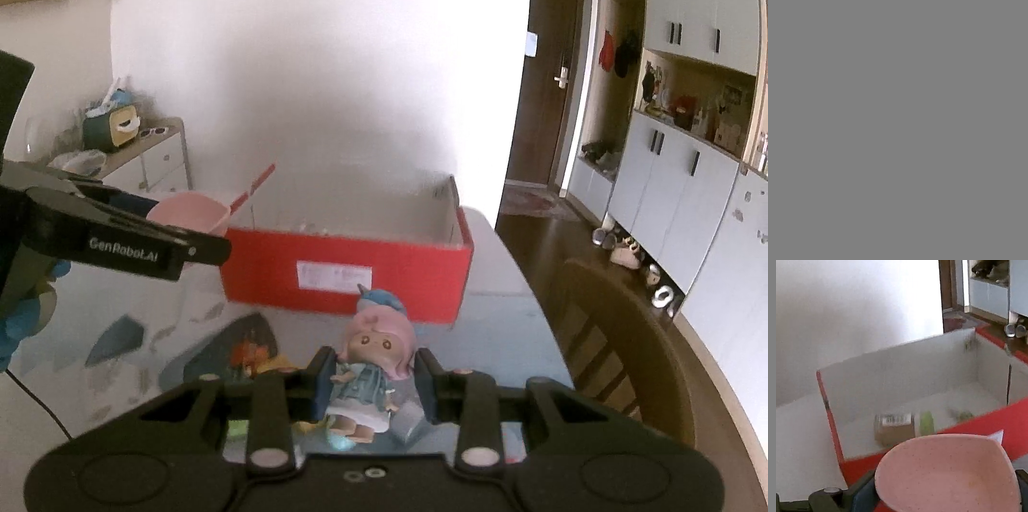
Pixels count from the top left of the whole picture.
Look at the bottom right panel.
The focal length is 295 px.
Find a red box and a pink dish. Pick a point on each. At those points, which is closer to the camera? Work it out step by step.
Red box: at (1024, 426), depth: about 33.7 cm
Pink dish: at (950, 496), depth: about 13.4 cm
Compare the depths: 13.4 < 33.7
Answer: pink dish
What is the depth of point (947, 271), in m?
2.823
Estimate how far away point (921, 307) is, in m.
1.280
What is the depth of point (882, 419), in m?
0.392
